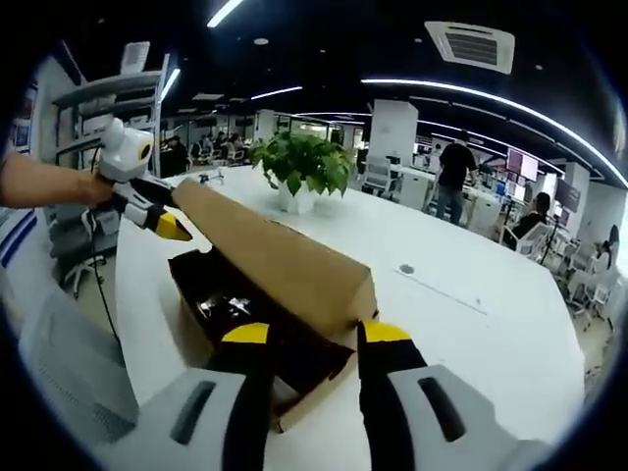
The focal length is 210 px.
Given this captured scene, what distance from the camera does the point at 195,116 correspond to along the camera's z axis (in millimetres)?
5046

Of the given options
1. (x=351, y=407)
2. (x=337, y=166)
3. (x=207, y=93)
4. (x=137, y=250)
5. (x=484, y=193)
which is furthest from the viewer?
(x=207, y=93)

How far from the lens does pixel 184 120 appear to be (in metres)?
4.888

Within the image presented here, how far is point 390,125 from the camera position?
4871mm

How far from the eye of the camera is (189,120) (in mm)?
4988

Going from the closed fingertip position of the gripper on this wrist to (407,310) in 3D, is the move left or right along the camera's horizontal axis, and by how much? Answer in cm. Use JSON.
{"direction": "right", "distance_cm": 16.8}

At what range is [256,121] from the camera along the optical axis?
569.9 centimetres

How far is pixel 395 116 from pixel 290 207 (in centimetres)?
548.5

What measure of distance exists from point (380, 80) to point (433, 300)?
4566mm

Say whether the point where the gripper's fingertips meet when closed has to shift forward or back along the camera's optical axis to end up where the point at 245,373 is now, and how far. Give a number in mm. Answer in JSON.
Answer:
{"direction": "back", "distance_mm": 67}

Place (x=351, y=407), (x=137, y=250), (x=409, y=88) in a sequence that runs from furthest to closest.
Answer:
(x=409, y=88) > (x=137, y=250) > (x=351, y=407)

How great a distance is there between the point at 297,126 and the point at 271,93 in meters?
1.397

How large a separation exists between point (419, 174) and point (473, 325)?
3.006 m

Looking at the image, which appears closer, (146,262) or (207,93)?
(146,262)

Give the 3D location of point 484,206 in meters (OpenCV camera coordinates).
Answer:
(2.315, -0.346, 2.112)

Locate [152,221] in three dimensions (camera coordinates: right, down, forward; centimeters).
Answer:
(-18.4, -1.2, 18.2)

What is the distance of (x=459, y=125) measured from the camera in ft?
13.884

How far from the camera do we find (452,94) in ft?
10.043

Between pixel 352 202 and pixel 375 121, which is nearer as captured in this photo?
pixel 352 202

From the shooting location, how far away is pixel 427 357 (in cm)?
24.8

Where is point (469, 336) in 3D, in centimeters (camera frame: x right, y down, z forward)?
(29.6, 19.9, 27.5)

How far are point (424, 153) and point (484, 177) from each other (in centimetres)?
190.0

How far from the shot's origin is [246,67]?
329.8 cm

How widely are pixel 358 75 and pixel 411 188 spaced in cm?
290.1

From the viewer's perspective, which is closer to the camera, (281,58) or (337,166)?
(337,166)

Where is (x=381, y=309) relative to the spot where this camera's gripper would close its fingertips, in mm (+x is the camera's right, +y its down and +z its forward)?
(113, 90, 226)

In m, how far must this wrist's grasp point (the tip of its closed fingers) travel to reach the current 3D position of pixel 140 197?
0.247
